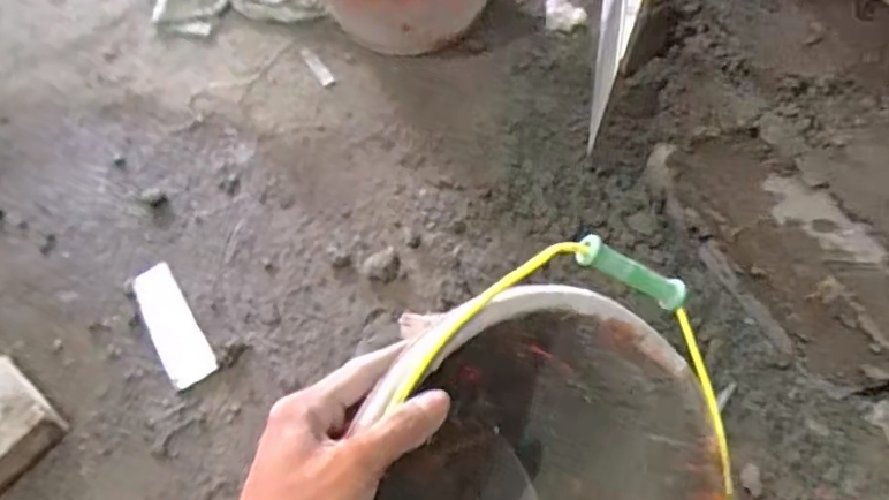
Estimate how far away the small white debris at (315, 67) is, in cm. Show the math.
Edges: (302, 48), (331, 85)
True size ~ 5.6 cm
Size in the image = sqrt((331 - 302)**2 + (85 - 48)**2) = 47 px
Focal length ~ 670 px
Depth = focal length * true size / size in the image = 670 * 5.6 / 47 = 79.8 cm
